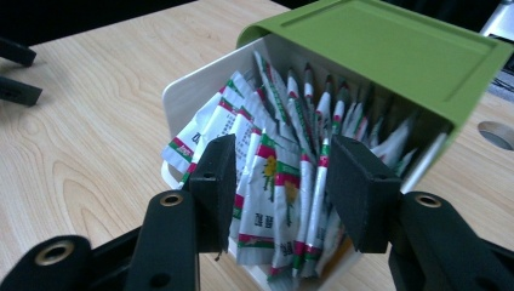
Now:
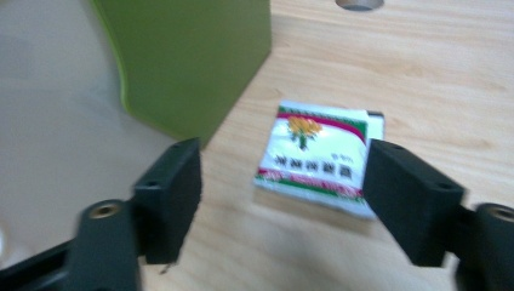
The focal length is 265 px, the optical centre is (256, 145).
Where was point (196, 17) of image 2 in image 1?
hidden
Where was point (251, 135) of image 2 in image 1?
hidden
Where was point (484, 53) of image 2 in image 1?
out of view
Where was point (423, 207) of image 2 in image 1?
on the gripper
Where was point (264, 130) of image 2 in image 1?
hidden
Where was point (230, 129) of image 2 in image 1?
hidden
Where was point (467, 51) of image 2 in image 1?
out of view
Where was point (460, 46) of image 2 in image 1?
out of view
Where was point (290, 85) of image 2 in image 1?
hidden
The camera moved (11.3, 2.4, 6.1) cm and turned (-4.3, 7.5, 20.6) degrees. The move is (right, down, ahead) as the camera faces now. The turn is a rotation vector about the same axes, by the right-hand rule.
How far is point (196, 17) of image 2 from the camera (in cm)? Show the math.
Match in image 1: hidden, so can't triangulate
Estimated depth ≈ 13.0 cm
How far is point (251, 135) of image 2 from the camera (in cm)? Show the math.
Match in image 1: hidden, so can't triangulate
Estimated depth ≈ 17.9 cm
